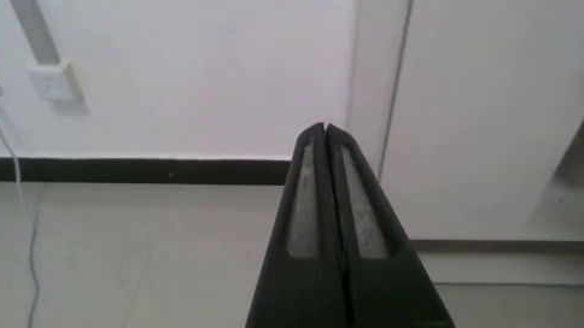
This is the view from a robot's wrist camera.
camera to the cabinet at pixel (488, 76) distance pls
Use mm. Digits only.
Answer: 499
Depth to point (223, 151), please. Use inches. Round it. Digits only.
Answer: 37
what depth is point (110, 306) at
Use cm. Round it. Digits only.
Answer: 77
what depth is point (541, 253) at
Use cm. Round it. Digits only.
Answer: 86
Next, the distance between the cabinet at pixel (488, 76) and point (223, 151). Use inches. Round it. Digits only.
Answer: 24
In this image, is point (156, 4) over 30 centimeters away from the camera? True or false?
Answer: True.
